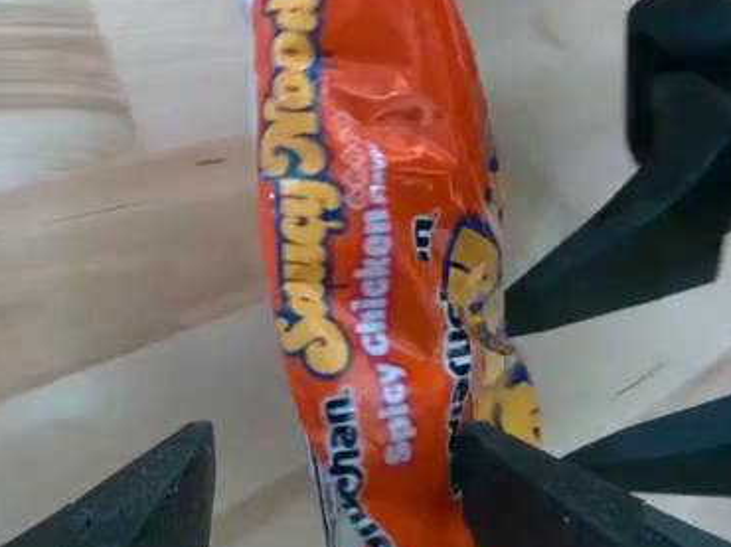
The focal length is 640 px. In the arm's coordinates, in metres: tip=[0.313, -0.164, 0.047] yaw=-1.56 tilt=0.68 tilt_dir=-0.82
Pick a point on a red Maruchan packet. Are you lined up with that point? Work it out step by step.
Red Maruchan packet: at (378, 162)
Going straight down, the gripper lands at: (339, 449)
Error right in the picture ~ 0.002 m
Error up in the picture ~ 0.048 m
Picture right, in the arm's axes = (cos(yaw), sin(yaw)) = (cos(-1.56), sin(-1.56)) = (0.011, -1.000)
Picture up, in the arm's axes = (-sin(yaw), cos(yaw)) = (1.000, 0.011)
Move = error right * picture right + error up * picture up = 0.002 * (0.011, -1.000) + 0.048 * (1.000, 0.011) = (0.048, -0.001) m
Goal = tip + move = (0.313, -0.164) + (0.048, -0.001) = (0.361, -0.165) m
Length of the move = sqrt(0.048**2 + (-0.001)**2) = 0.048 m
Lined up (within 0.02 m)? 0.048 >= 0.02, so no
